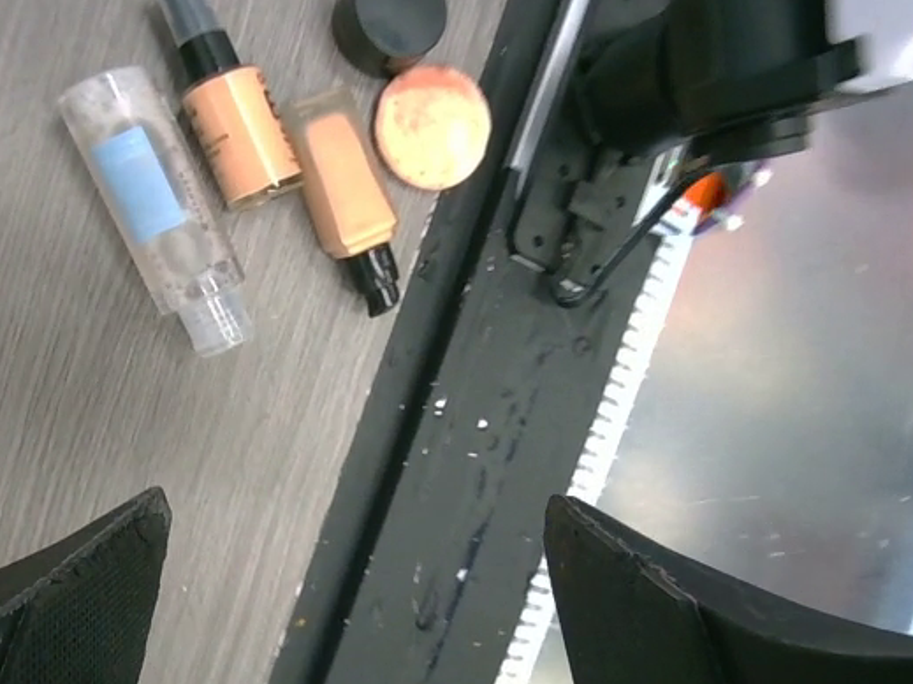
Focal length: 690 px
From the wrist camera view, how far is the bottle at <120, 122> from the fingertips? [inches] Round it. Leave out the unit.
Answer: 8
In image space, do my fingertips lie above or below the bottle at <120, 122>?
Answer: below
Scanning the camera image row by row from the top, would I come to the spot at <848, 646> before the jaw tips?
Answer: no
